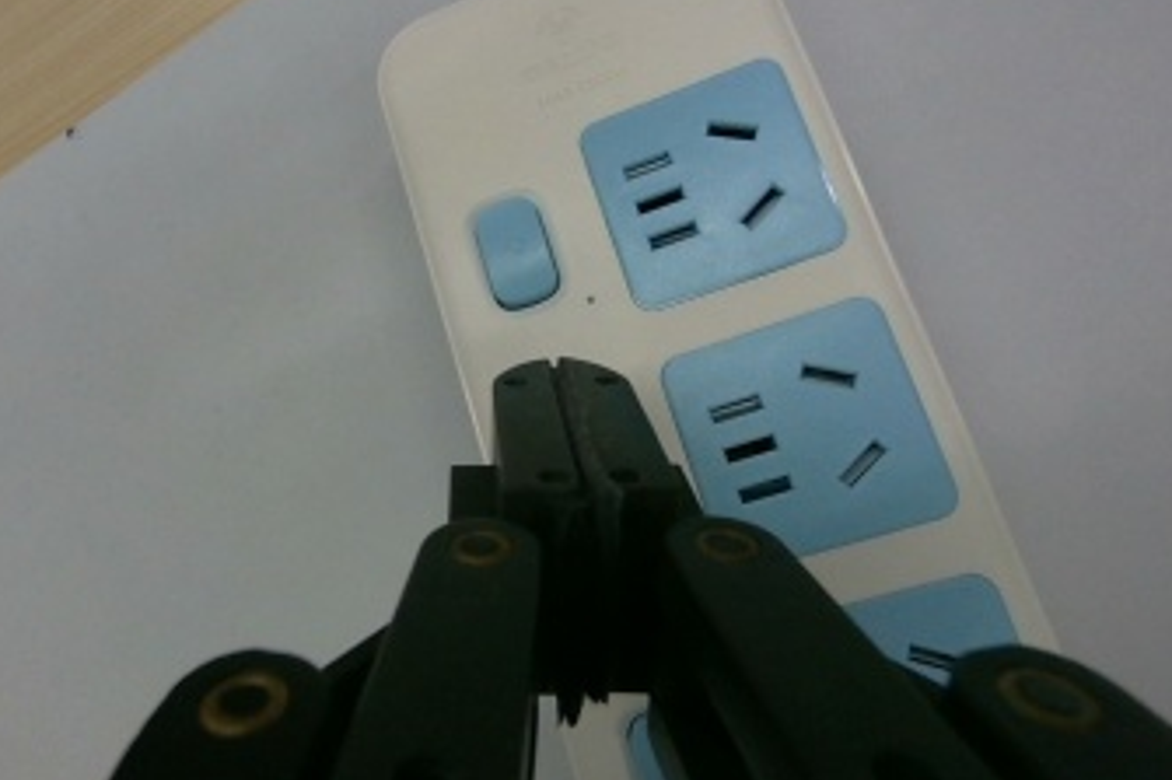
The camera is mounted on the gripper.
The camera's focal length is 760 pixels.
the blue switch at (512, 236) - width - 11mm
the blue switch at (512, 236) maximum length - 19mm
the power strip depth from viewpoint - 123mm
